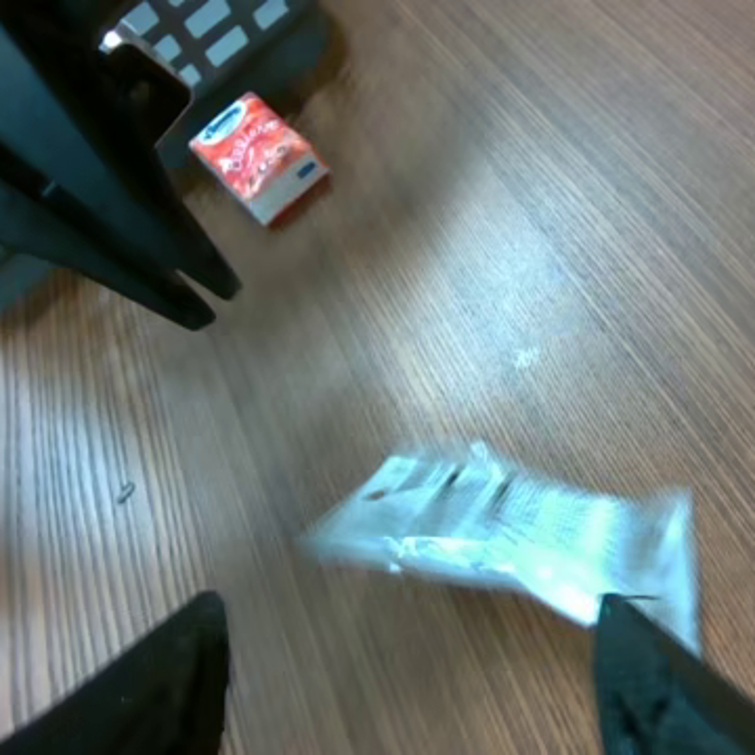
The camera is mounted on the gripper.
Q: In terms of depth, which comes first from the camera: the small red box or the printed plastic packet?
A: The printed plastic packet.
